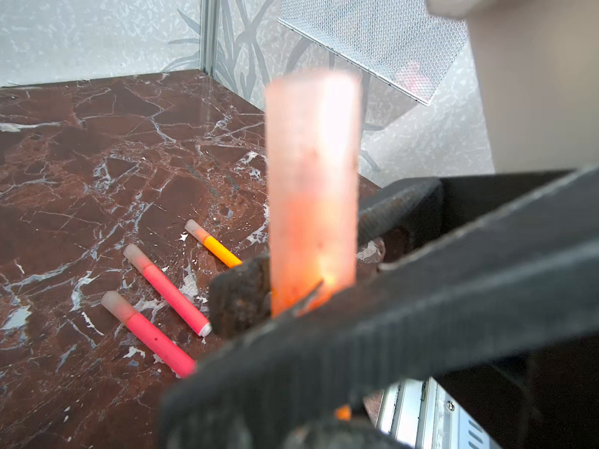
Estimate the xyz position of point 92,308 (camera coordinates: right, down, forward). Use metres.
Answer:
(-0.205, 0.078, 0.263)

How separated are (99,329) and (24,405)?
63 mm

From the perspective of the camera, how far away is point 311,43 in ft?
1.985

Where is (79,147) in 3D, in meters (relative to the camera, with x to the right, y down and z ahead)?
(-0.328, -0.108, 0.397)

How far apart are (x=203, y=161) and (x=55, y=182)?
0.633 ft

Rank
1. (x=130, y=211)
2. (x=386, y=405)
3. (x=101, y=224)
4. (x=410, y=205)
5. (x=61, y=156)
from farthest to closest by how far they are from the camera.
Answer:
(x=61, y=156)
(x=130, y=211)
(x=101, y=224)
(x=386, y=405)
(x=410, y=205)

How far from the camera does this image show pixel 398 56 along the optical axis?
509 mm

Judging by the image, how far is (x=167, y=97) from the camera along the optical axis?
563 millimetres

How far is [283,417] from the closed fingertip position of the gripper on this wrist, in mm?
70

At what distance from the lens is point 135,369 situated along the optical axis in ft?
0.789

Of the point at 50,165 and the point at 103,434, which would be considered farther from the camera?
the point at 50,165

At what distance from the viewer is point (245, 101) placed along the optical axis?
2.190 ft

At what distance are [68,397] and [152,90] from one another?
547mm

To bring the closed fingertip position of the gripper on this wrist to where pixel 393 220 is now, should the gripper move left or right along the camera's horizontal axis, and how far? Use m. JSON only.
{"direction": "right", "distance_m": 0.028}

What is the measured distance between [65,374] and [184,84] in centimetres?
60.2

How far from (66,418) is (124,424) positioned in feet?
0.137

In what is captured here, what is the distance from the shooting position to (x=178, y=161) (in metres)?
0.443

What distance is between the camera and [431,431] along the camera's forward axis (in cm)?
27.3

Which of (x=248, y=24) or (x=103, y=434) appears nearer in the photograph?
(x=103, y=434)

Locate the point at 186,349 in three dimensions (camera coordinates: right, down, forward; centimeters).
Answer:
(-11.4, 11.8, 26.2)

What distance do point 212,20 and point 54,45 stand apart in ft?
1.174

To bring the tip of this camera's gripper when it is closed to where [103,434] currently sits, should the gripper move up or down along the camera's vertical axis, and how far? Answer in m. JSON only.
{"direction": "down", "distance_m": 0.104}

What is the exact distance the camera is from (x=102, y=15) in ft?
1.701

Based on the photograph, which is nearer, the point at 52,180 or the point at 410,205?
the point at 410,205

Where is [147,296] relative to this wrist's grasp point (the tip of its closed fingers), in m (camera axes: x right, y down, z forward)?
(-0.169, 0.023, 0.191)

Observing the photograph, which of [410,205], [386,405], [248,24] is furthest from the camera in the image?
[248,24]

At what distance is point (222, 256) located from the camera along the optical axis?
0.334 m
